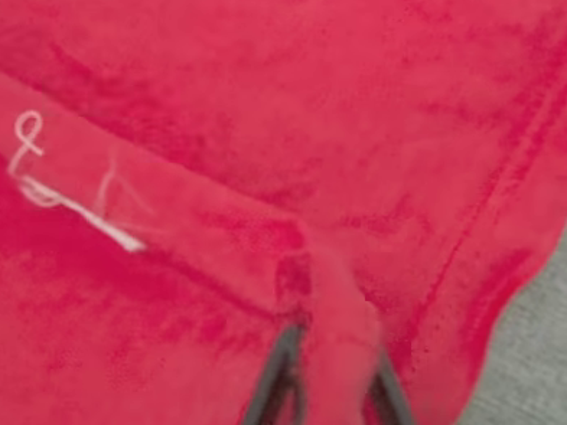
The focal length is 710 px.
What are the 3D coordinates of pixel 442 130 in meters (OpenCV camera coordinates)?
(0.034, -0.018, 0.155)

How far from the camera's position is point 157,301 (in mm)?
142

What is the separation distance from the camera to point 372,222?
0.15 m

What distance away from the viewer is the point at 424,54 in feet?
0.53

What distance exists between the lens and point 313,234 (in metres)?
0.14

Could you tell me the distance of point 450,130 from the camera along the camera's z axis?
15.5cm

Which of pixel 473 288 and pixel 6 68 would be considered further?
pixel 6 68

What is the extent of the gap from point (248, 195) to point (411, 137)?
0.04m

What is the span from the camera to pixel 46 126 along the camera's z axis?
0.484 ft

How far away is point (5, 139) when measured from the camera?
0.15 meters

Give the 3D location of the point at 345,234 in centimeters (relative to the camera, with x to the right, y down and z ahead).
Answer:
(1.3, 0.5, 14.6)

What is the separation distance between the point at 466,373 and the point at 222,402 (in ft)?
0.15

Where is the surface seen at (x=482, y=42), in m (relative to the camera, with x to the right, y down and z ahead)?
(0.045, -0.038, 0.163)

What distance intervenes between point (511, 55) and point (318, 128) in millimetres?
47

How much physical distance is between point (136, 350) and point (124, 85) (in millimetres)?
59

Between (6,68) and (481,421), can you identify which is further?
(6,68)

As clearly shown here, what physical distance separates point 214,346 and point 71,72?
0.07 meters

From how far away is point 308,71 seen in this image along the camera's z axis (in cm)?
16.1

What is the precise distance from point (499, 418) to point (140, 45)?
0.11 meters

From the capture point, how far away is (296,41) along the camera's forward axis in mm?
164
